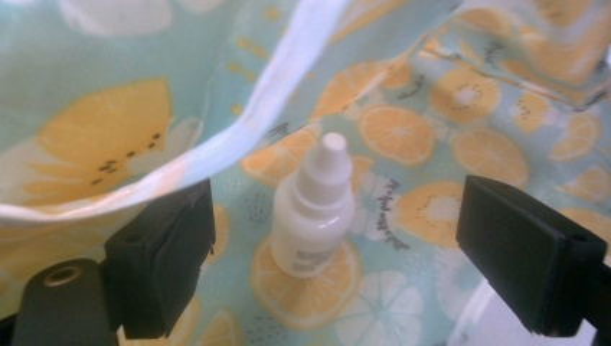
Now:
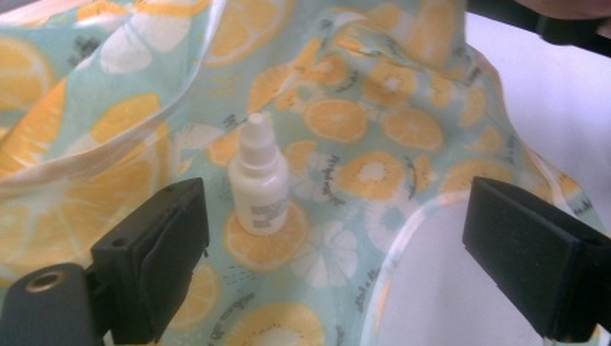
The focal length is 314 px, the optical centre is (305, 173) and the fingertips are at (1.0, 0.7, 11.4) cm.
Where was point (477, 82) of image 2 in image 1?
[593, 108]
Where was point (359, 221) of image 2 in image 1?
[427, 276]
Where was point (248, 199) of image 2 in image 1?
[297, 242]
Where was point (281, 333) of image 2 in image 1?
out of view
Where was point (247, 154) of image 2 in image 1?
[307, 187]
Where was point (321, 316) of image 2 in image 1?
out of view
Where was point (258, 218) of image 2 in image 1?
[302, 262]
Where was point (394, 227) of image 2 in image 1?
[467, 287]
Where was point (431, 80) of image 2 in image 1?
[521, 96]
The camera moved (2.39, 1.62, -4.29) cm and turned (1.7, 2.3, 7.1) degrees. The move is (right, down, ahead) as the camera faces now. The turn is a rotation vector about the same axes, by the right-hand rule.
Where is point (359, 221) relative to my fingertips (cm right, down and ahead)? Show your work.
Same point in image 1: (427, 276)
Lens distortion: small
Corrected for the turn = (427, 276) rotated by (-1.7, -2.3, -7.1) degrees = (426, 270)
Disparity in x = 426 - 359 = 67 px
Pixels from centre = 426 - 305 = 121 px
Depth = (focal length * move right - pixels from centre * move ahead) / disparity = (314 * 2.39 - 121 * (-4.29)) / 67 = (750.46 - (-519.09)) / 67 = 1269.55 / 67 = 18.9 cm
Right of the camera = (x - centre x) * depth / focal length = (359 - 305) * 18.9 / 314 = 3.3 cm
Down from the camera = (y - centre y) * depth / focal length = (221 - 173) * 18.9 / 314 = 2.9 cm
From the fingertips = (right, down, depth) - fingertips = (3.3, 2.9, 18.9) - (1.0, 0.7, 11.4) = (2.3, 2.2, 7.5) cm
Between the fingers? no
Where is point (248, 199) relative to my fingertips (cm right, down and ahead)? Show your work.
Same point in image 1: (297, 242)
Lens distortion: small
Corrected for the turn = (297, 242) rotated by (-1.7, -2.3, -7.1) degrees = (294, 253)
Disparity in y = 253 - 199 = 54 px
Pixels from centre = 253 - 173 = 80 px
Depth = (focal length * move down - pixels from centre * move ahead) / disparity = (314 * 1.62 - 80 * (-4.29)) / 54 = (508.68 - (-343.2)) / 54 = 851.88 / 54 = 15.8 cm
Right of the camera = (x - centre x) * depth / focal length = (248 - 305) * 15.8 / 314 = -2.9 cm
Down from the camera = (y - centre y) * depth / focal length = (199 - 173) * 15.8 / 314 = 1.3 cm
From the fingertips = (right, down, depth) - fingertips = (-2.9, 1.3, 15.8) - (1.0, 0.7, 11.4) = (-3.9, 0.6, 4.4) cm
Between the fingers? no
